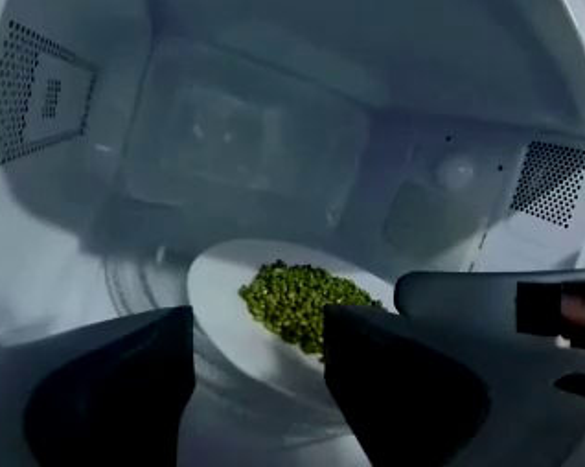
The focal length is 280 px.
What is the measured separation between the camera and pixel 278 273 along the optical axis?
0.587 feet

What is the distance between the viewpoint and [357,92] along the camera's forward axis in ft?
0.933

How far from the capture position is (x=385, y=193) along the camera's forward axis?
0.319 metres

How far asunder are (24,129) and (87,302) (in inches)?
3.39

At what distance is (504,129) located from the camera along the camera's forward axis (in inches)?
7.76

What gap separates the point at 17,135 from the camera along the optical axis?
0.261 ft

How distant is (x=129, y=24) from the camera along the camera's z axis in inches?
5.14

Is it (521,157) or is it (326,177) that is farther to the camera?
(326,177)

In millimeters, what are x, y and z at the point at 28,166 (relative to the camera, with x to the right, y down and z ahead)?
(-126, -26, 97)

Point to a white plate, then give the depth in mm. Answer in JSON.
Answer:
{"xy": [232, 293], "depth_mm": 152}

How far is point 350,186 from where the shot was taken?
14.67 inches

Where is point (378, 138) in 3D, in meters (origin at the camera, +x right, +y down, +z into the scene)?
(0.112, -0.118, 0.336)

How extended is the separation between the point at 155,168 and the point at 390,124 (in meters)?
0.281

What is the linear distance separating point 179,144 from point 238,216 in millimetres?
109

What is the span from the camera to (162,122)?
0.249m

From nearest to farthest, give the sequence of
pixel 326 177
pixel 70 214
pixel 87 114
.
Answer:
pixel 70 214 → pixel 87 114 → pixel 326 177

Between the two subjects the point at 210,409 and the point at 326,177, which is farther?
the point at 326,177

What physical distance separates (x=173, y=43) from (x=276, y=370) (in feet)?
0.920
